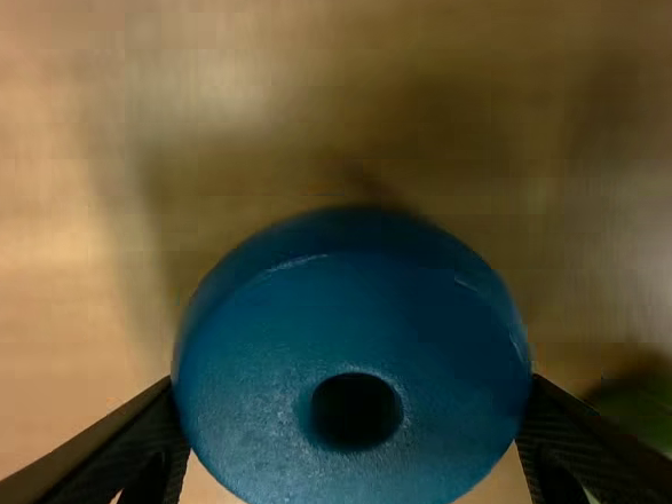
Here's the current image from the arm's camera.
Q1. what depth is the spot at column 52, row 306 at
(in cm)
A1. 9.3 centimetres

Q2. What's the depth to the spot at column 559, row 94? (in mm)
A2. 76 millimetres

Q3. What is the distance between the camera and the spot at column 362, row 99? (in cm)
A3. 7.5 centimetres

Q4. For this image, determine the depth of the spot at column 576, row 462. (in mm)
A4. 60 millimetres

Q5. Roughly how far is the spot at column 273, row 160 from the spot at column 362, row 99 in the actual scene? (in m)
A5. 0.019 metres

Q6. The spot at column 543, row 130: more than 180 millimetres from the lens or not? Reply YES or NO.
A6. NO

